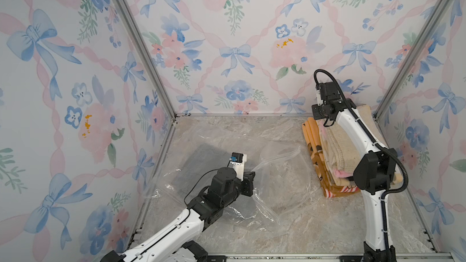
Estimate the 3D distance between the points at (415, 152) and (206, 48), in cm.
105.4
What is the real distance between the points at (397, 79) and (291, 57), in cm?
54.1
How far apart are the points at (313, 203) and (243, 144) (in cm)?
44.3
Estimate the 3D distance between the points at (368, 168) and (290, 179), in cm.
44.3
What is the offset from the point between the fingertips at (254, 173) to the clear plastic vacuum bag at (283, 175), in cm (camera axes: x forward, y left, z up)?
18.2, -12.7, -4.0
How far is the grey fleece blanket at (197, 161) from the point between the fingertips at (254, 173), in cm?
32.1
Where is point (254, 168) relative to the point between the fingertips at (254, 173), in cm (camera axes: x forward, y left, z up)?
-1.7, -0.3, 2.2
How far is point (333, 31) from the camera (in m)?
0.91
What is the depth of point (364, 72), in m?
1.06
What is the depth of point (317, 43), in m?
0.95
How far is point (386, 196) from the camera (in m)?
0.62
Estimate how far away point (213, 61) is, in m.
1.02
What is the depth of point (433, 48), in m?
0.88
